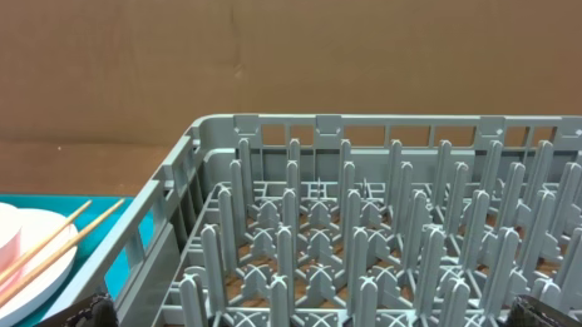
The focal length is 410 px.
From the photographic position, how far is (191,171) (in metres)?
0.419

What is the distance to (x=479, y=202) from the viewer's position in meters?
0.326

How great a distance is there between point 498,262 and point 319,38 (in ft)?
1.266

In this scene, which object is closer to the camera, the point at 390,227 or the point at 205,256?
the point at 205,256

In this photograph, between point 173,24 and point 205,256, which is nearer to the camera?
point 205,256

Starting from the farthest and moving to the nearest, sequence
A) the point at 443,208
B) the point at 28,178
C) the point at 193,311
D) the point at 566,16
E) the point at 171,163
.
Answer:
the point at 28,178 > the point at 566,16 > the point at 443,208 > the point at 171,163 > the point at 193,311

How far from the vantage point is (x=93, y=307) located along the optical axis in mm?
88

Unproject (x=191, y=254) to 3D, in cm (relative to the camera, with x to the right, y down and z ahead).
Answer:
(-9.2, 8.5, 38.1)

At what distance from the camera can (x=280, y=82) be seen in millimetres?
594

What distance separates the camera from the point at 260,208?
419 millimetres

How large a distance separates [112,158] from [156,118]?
3.45 inches

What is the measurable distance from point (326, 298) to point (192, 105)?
0.394m

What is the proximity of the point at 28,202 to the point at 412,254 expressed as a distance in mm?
428

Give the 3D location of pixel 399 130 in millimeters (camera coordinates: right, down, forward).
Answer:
(134, -40, 497)

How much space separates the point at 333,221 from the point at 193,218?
14.6 centimetres

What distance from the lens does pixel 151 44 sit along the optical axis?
59.0 centimetres

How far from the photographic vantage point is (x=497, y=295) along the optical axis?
29.4 cm

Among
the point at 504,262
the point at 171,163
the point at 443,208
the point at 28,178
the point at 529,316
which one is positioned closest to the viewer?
the point at 529,316

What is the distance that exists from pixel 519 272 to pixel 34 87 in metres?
0.696

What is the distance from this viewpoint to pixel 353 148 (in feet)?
1.559

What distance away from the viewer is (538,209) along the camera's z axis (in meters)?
0.347

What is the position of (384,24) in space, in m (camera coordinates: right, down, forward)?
(0.127, -0.188, 0.545)

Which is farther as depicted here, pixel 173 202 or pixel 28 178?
pixel 28 178
